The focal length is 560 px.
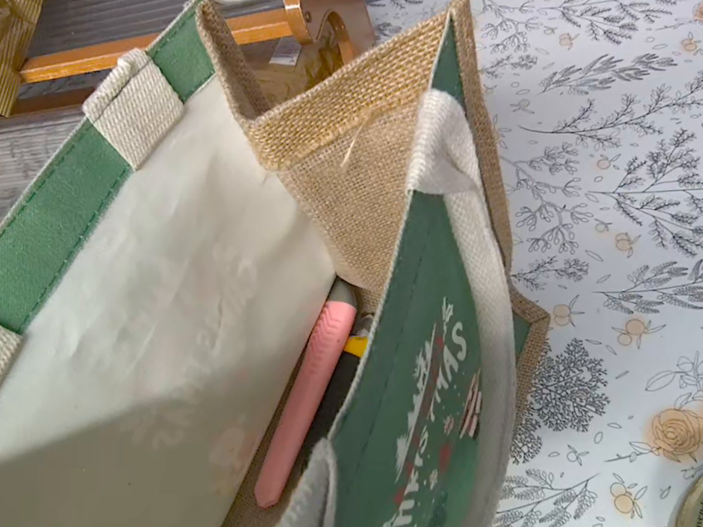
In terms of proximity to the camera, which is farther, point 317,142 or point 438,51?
point 317,142

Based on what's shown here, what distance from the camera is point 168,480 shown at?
1.047 feet

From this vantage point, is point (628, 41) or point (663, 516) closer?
point (663, 516)

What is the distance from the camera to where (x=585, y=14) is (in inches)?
20.35

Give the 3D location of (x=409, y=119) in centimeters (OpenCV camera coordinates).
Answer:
(2.6, -5.8, 24.4)

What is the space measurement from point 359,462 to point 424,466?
10.0 cm

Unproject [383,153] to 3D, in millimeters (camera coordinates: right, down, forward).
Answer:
(16, -47, 257)

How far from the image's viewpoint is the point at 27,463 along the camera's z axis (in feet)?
0.794

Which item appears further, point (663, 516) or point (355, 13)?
point (355, 13)

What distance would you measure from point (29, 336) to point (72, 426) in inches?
1.87

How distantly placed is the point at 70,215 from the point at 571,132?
38.1 cm

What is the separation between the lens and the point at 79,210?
0.821ft

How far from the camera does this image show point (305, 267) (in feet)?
1.303

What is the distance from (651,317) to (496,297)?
7.63 inches

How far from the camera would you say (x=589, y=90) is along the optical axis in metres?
0.475

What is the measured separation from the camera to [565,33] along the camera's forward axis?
0.512m

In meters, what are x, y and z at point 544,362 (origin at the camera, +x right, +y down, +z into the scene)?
(0.133, 0.064, 0.377)

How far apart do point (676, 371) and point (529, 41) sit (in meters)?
0.311

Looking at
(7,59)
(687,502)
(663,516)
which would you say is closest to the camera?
(687,502)

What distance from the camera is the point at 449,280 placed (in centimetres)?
21.7

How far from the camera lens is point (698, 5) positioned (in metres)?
0.488

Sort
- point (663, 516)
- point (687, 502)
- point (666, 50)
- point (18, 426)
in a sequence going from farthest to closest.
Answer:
point (666, 50) → point (663, 516) → point (687, 502) → point (18, 426)

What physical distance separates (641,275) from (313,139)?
0.892ft
